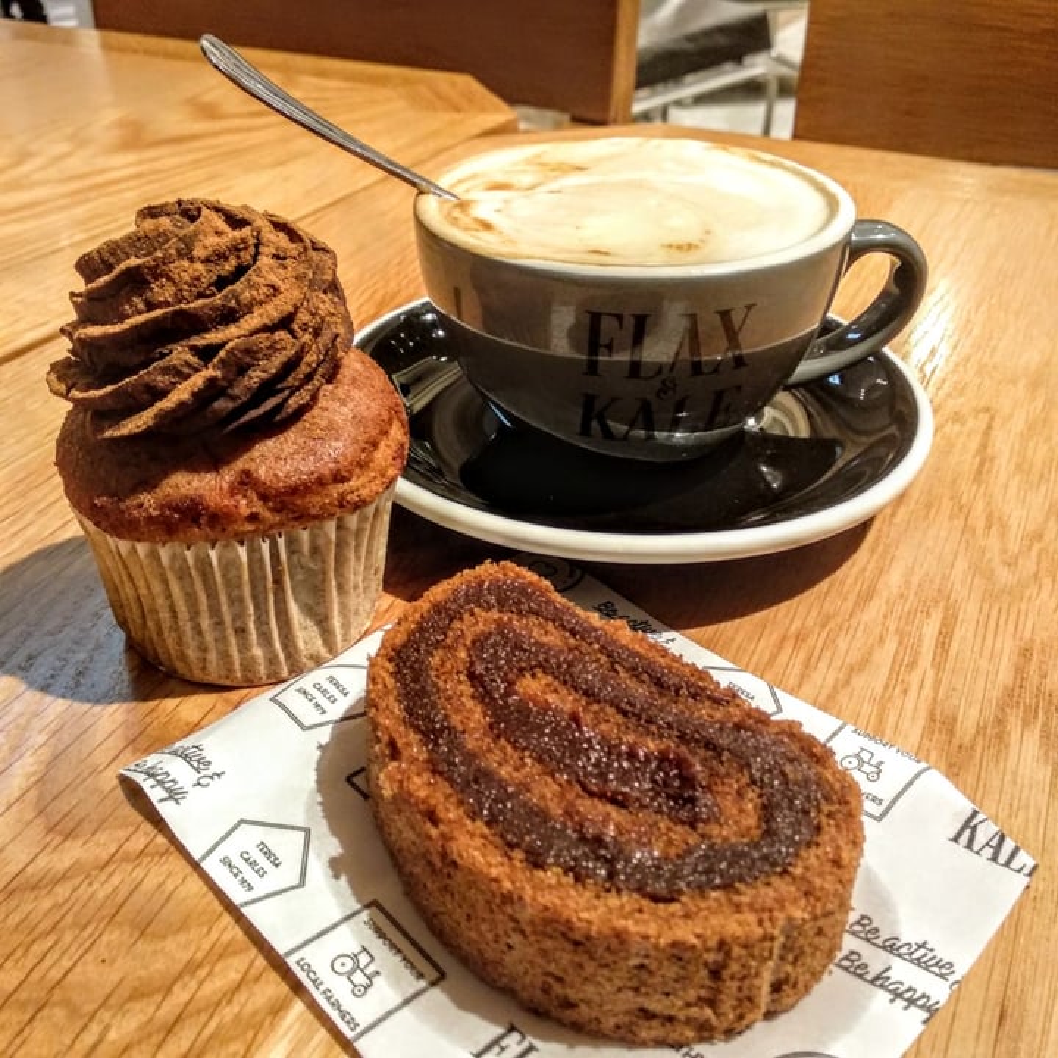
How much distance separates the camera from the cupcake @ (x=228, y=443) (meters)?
Around 0.330m.
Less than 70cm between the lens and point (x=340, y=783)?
Yes
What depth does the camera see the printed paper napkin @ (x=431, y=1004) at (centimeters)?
Estimated at 28.4cm.
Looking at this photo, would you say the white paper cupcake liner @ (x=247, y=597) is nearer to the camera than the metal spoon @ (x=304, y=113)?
Yes
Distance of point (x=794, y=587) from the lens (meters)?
Somewhere near 0.379m.
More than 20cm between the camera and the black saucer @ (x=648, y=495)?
Yes
